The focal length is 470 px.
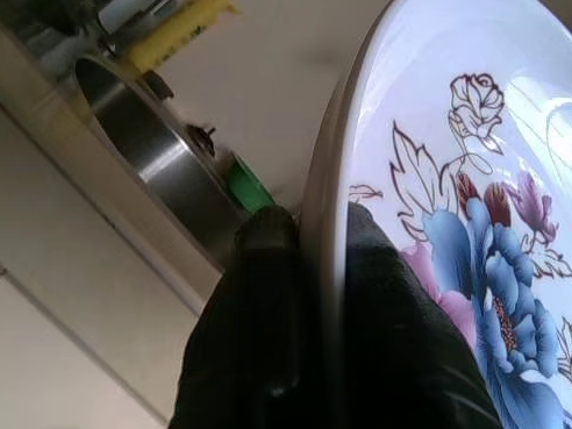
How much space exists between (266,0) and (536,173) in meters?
0.713

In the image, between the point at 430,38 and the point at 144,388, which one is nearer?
the point at 430,38

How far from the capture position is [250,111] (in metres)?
0.833

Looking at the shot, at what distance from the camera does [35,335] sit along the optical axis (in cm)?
28.5

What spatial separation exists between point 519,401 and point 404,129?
84 mm

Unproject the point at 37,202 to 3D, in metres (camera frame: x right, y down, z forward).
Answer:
(-0.139, -0.006, 0.255)

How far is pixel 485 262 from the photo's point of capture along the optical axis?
0.495ft

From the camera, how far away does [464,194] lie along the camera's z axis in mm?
153

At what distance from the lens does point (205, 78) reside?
80.2cm

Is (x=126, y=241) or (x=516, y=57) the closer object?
(x=516, y=57)

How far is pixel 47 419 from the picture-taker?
30.5 cm

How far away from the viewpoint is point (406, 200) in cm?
13.1

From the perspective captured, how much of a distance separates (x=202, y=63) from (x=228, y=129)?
0.123 metres

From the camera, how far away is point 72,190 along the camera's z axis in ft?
0.845

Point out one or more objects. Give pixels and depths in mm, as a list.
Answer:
- plate [495,206]: 166 mm

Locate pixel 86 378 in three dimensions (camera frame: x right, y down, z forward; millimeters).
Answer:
(-128, 105, 301)

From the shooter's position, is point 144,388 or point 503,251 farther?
point 144,388
